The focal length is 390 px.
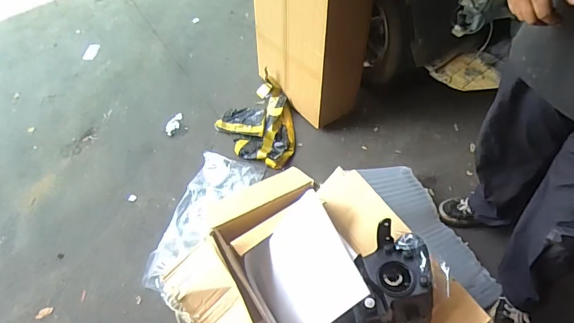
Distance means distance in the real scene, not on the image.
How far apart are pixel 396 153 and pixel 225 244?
959mm

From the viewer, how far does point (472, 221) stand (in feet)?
4.980

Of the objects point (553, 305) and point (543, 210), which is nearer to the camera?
point (543, 210)

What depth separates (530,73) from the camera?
85.6 cm

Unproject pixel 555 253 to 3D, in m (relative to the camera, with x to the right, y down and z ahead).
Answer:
(0.730, 0.250, 1.068)

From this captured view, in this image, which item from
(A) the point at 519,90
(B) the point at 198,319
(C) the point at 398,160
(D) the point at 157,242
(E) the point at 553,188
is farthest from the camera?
(C) the point at 398,160

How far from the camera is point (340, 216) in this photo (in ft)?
4.128

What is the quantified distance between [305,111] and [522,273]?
3.646 ft

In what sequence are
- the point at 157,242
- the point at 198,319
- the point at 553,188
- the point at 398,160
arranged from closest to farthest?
the point at 553,188, the point at 198,319, the point at 157,242, the point at 398,160

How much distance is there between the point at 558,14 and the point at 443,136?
1.184 meters

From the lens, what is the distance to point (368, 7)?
160.4cm

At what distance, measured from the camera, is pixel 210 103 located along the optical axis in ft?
6.750

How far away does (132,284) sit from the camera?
1535 mm

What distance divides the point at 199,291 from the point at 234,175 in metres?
0.623

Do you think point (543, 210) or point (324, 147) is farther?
point (324, 147)

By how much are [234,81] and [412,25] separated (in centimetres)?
97.9

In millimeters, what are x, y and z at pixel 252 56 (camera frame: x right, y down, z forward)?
(-198, -602, 2255)

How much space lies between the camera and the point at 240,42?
7.663ft

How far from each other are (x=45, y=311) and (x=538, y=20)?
180.7 cm

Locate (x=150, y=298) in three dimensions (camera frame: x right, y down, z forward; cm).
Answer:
(-52.4, 52.6, 150.8)

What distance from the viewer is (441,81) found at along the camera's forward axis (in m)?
1.704

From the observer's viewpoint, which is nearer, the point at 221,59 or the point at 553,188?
the point at 553,188

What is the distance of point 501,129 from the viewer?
3.442 ft
